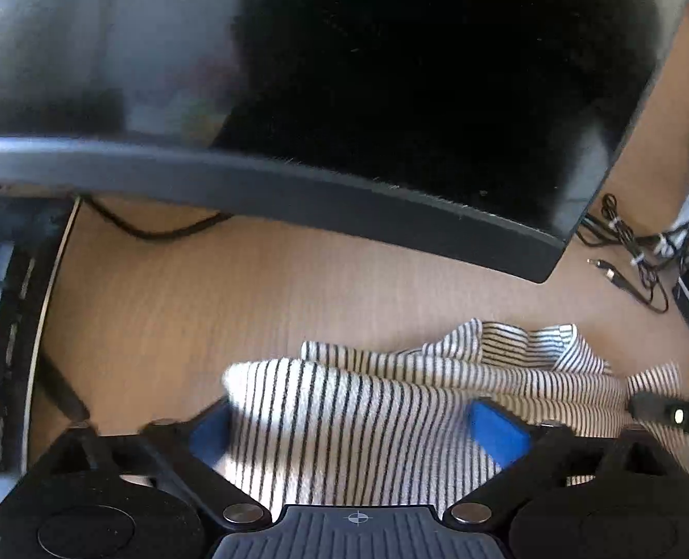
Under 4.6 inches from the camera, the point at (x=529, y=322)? No.
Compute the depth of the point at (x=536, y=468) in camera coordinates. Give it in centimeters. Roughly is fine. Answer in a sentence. The depth of the point at (x=536, y=468) is 7 centimeters.
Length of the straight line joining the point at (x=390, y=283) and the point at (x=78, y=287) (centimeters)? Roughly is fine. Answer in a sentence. The distance from the point at (x=390, y=283) to the point at (x=78, y=287) is 16 centimeters.
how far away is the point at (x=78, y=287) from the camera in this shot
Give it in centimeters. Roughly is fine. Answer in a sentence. From the lens, the point at (x=78, y=287) is about 15 centimeters away.
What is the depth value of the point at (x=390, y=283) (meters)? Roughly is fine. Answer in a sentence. The z-distance from the camera to the point at (x=390, y=283) is 0.21 meters.
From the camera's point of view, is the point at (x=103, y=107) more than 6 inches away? No.
